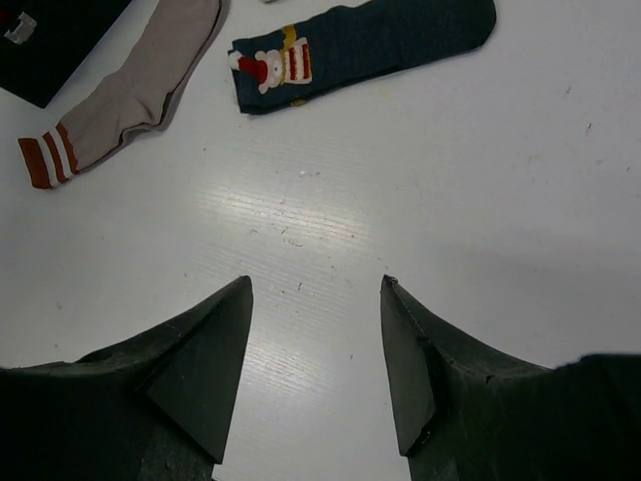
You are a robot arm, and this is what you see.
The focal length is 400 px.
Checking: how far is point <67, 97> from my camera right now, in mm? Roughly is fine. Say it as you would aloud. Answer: Four hundred fifty-two millimetres
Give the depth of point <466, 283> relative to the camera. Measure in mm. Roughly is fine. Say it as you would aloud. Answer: Three hundred seventeen millimetres
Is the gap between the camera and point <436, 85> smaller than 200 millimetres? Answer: No
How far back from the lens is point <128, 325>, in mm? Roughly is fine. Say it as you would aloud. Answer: Three hundred eighty-four millimetres
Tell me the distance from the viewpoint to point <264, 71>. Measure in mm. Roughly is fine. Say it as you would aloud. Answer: Three hundred eighty-one millimetres
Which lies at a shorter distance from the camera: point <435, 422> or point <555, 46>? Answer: Point <435, 422>
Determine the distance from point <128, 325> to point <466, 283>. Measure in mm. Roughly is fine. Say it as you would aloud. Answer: Three hundred eighteen millimetres
